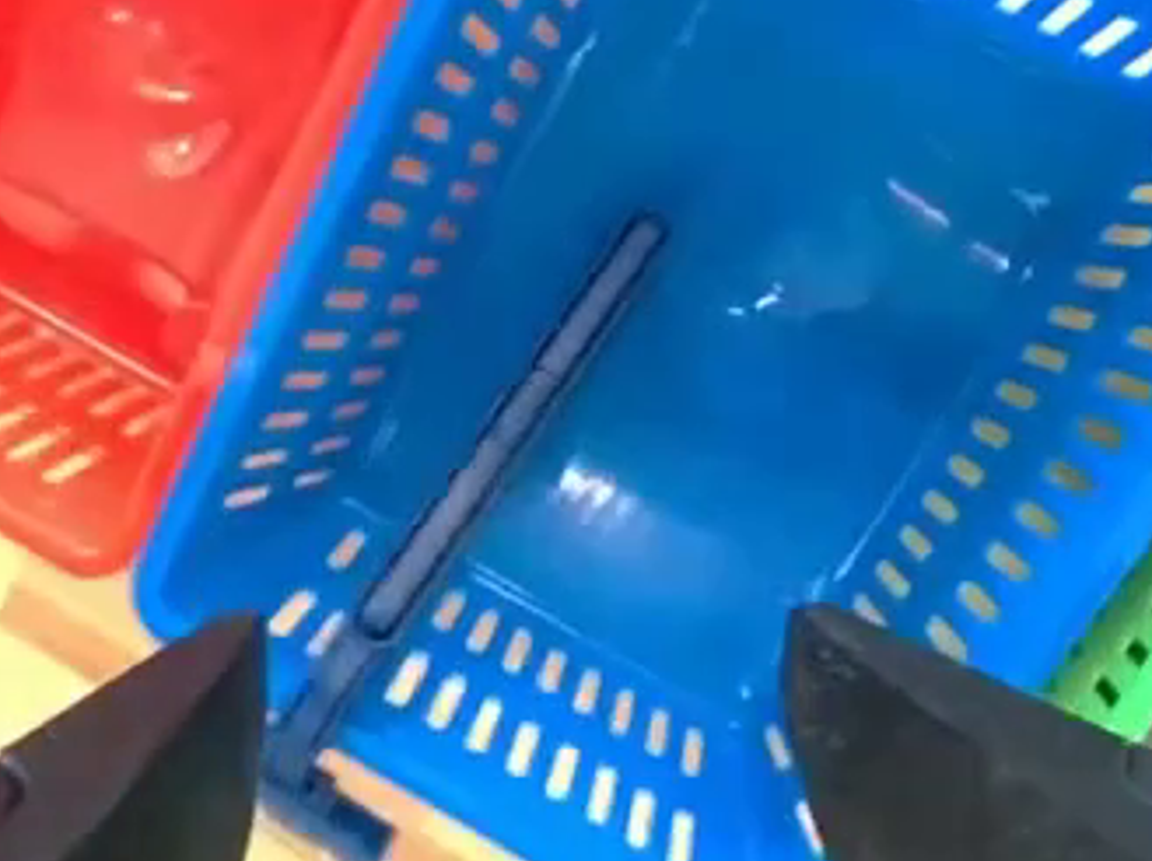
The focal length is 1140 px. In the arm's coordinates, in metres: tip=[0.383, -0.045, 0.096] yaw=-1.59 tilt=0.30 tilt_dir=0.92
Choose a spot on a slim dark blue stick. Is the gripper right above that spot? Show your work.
Slim dark blue stick: pixel (505, 442)
Where the gripper would land: (644, 490)
Gap right in the picture ≈ -0.019 m
Gap up in the picture ≈ 0.013 m
Picture right, in the arm's axes = (cos(yaw), sin(yaw)) = (cos(-1.59), sin(-1.59)) = (-0.019, -1.000)
Picture up, in the arm's axes = (-sin(yaw), cos(yaw)) = (1.000, -0.019)
Move = gap right * picture right + gap up * picture up = -0.019 * (-0.019, -1.000) + 0.013 * (1.000, -0.019) = (0.013, 0.019) m
New position = tip + move = (0.383, -0.045) + (0.013, 0.019) = (0.396, -0.026) m
Length of the move = sqrt(0.013^2 + 0.019^2) = 0.023 m
Lined up (within 0.02 m)? 0.023 >= 0.02, so no
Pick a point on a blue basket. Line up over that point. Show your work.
Blue basket: pixel (1150, 271)
Where the gripper would land: (644, 490)
Gap right in the picture ≈ 0.072 m
Gap up in the picture ≈ 0.039 m
Picture right, in the arm's axes = (cos(yaw), sin(yaw)) = (cos(-1.59), sin(-1.59)) = (-0.019, -1.000)
Picture up, in the arm's axes = (-sin(yaw), cos(yaw)) = (1.000, -0.019)
Move = gap right * picture right + gap up * picture up = 0.072 * (-0.019, -1.000) + 0.039 * (1.000, -0.019) = (0.038, -0.073) m
New position = tip + move = (0.383, -0.045) + (0.038, -0.073) = (0.421, -0.118) m
Length of the move = sqrt(0.038^2 + (-0.073)^2) = 0.082 m
Already lined up (within 0.02 m)? 0.082 >= 0.02, so no
